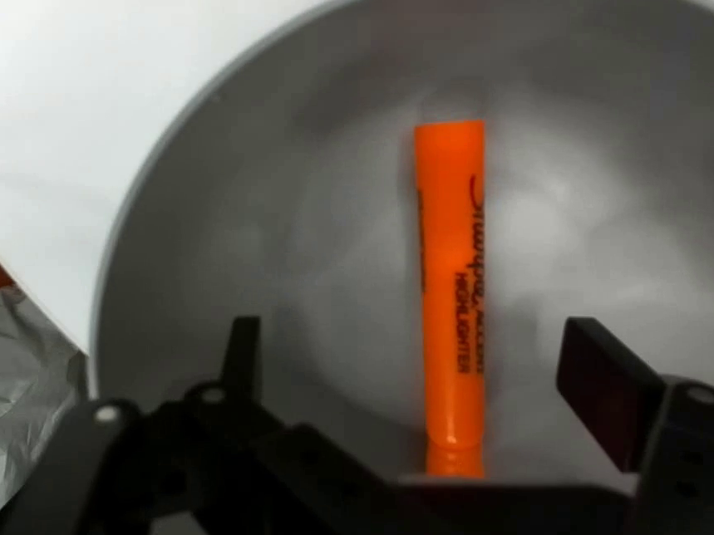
The range from the camera to point x=534, y=473 is 7 in.
Comparing point x=667, y=517 and point x=651, y=42, the smaller distance from the camera belongs to point x=667, y=517.
The Euclidean distance from point x=332, y=54 to point x=667, y=517 measures 4 in.
Point x=364, y=208 lies at a distance from point x=534, y=473 of about 4 in.
